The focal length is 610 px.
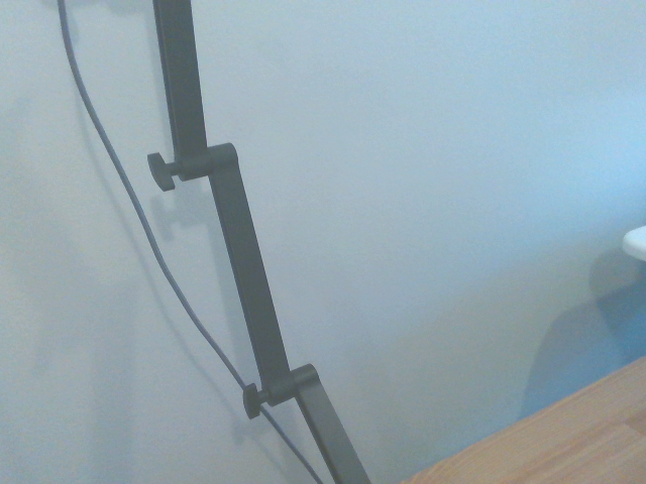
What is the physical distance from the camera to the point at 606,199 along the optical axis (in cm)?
98.4

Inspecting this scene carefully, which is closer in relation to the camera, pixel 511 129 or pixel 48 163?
pixel 48 163

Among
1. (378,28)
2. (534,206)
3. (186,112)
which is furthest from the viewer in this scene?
(534,206)

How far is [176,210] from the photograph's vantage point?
2.073ft

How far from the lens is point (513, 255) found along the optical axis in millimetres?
911

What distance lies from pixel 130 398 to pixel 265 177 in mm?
283

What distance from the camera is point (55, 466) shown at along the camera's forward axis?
2.127 ft

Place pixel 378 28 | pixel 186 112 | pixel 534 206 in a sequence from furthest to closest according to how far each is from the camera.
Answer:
pixel 534 206 → pixel 378 28 → pixel 186 112

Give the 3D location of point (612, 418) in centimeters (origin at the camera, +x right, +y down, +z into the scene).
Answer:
(26.0, 15.2, 54.9)

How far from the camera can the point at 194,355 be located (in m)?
0.696

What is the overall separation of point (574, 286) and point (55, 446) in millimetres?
799

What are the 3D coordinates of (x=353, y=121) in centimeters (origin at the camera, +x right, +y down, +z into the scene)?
(3.9, -14.7, 70.2)

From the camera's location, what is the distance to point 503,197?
2.833ft

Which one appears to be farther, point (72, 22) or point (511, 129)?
point (511, 129)

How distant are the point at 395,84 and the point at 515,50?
0.637 feet

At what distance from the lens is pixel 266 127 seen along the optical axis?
650 millimetres

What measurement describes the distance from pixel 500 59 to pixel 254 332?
48.5 centimetres

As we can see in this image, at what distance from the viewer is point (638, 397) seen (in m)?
0.573

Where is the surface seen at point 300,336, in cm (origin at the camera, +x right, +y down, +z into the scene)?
(-2.4, 10.8, 75.4)

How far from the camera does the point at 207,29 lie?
59.0cm

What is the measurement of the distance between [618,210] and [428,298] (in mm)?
396

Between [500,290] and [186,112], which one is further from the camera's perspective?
[500,290]

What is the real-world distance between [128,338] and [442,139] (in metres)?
0.446
